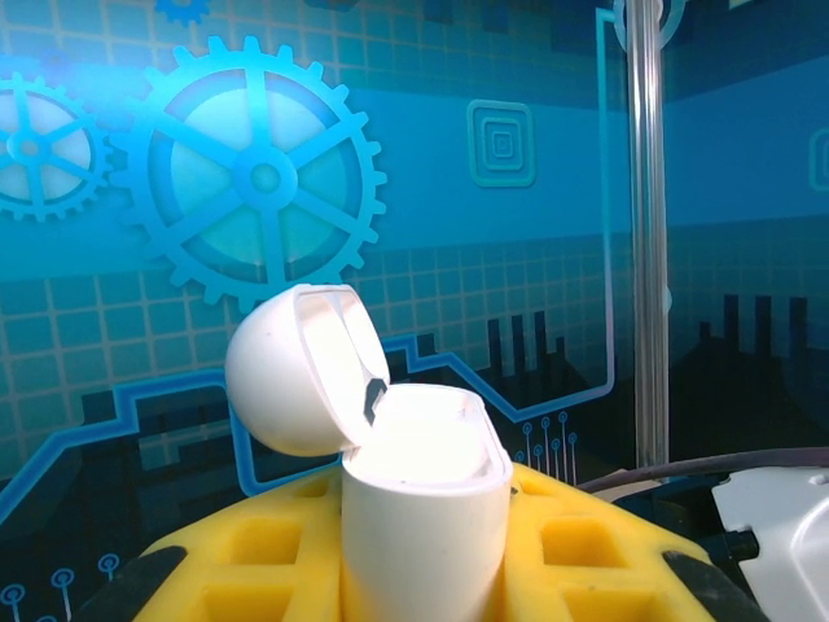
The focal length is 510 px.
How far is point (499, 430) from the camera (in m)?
0.72
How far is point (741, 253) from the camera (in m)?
0.72
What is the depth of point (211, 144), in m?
0.51
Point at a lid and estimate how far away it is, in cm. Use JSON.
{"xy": [286, 340], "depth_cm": 6.1}
